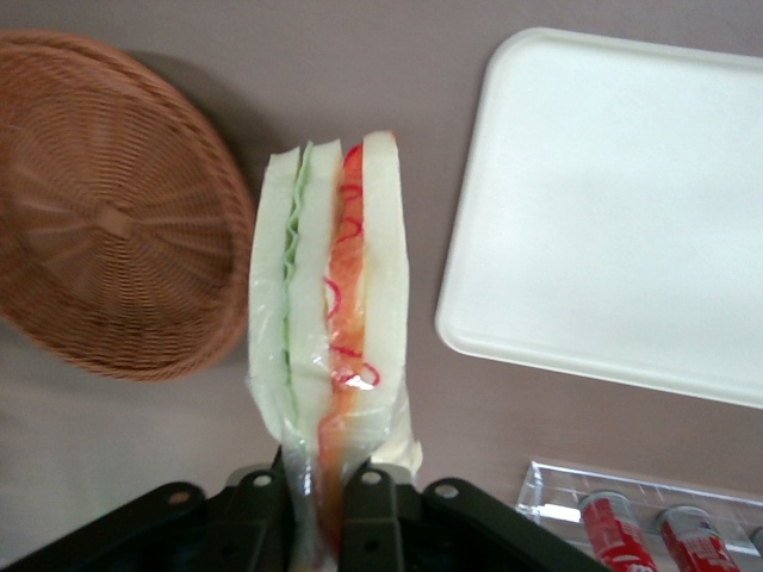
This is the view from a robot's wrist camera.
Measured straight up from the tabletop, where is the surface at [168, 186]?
1.9 cm
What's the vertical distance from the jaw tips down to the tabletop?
25.9 cm
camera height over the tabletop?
38.1 cm
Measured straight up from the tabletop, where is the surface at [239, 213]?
5.9 cm
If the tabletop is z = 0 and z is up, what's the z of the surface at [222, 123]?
0.0 cm
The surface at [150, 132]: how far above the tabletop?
1.8 cm
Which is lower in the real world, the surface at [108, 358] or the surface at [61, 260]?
The surface at [61, 260]
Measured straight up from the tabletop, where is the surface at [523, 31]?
0.0 cm
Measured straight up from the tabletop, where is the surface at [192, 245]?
1.8 cm
